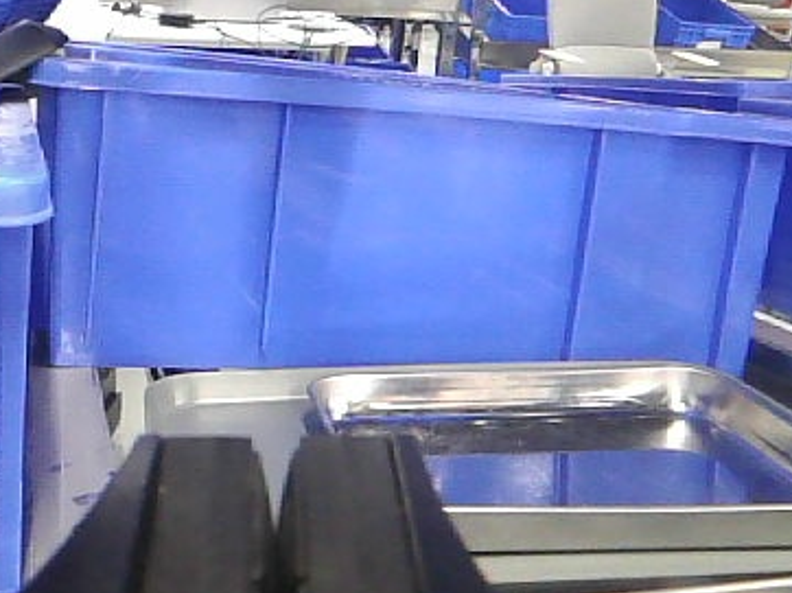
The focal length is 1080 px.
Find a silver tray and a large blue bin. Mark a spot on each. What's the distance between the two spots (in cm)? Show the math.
Silver tray: pixel (576, 458), depth ≈ 59.4 cm
Large blue bin: pixel (261, 213), depth ≈ 62.5 cm
Gap in the image plane ≈ 21.8 cm
Depth gap = 62.5 - 59.4 = 3.1 cm
Distance = √(gap in the image plane² + depth gap²) = √(21.8² + 3.1²) = 22.0 cm
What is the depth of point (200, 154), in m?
0.610
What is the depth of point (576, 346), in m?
0.683
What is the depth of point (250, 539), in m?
0.094
